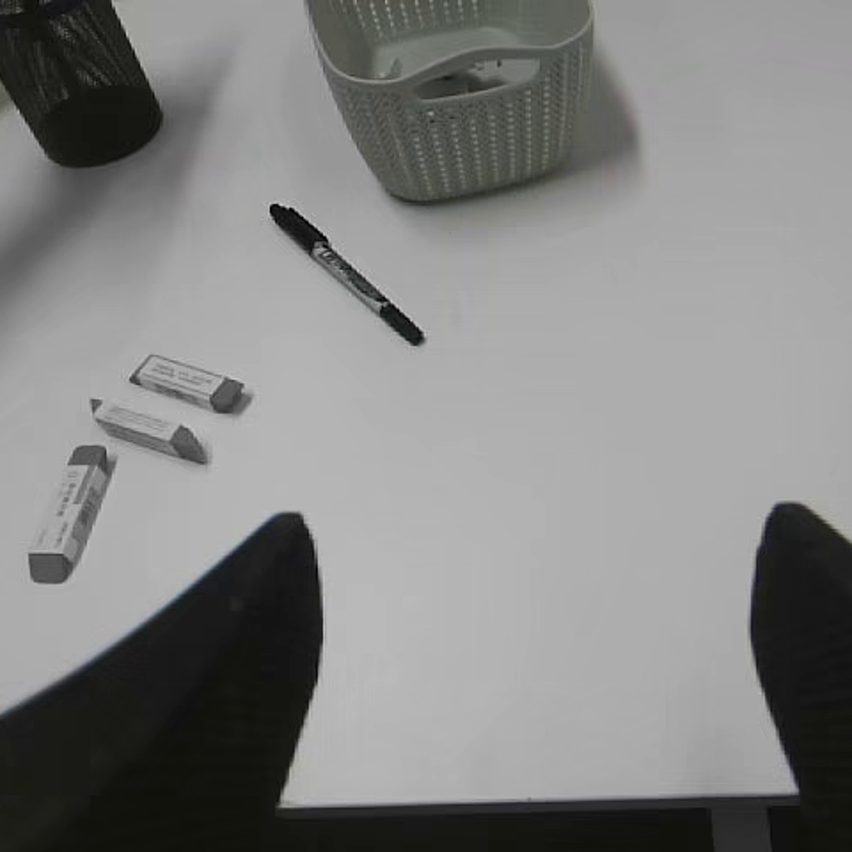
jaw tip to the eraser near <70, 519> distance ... 34.0 centimeters
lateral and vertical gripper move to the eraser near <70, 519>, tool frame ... 20.3 centimeters left and 13.8 centimeters down
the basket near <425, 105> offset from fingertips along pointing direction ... 39.3 centimeters
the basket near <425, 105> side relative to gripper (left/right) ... left
